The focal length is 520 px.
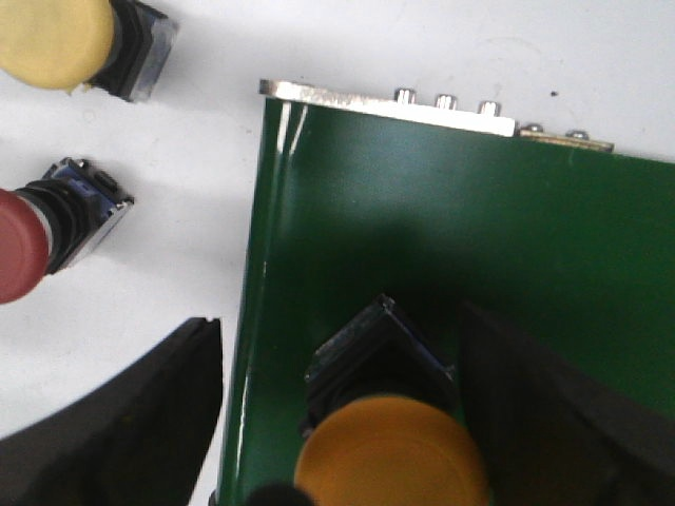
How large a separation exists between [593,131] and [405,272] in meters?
0.123

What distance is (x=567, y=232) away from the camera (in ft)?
0.561

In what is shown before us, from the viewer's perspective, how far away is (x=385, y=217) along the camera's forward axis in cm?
16.9

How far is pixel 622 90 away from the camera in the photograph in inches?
9.06

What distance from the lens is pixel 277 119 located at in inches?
6.37

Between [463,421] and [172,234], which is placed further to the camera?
[172,234]

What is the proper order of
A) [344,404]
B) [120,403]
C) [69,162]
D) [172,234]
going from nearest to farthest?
1. [120,403]
2. [344,404]
3. [69,162]
4. [172,234]

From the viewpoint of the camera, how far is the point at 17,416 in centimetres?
25.2

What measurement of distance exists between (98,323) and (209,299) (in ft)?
0.173

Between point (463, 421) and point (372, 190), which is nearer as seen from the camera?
point (463, 421)

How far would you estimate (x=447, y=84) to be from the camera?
0.227 metres

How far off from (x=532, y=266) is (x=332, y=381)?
8.2cm

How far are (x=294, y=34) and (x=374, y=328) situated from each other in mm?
138

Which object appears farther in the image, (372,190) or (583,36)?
(583,36)

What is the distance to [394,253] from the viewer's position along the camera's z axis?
17.1cm

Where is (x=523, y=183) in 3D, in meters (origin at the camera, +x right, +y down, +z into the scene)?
(0.060, -0.015, 0.167)

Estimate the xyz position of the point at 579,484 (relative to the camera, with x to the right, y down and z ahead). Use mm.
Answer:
(35, 37, 76)

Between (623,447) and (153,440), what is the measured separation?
7.1 centimetres

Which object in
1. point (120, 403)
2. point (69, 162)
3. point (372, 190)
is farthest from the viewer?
point (69, 162)

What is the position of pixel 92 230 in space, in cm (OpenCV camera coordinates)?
(-9.6, 0.0, 20.4)

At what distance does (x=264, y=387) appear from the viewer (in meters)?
0.179

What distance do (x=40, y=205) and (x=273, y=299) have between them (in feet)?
0.278

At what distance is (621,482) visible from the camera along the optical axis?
67 mm
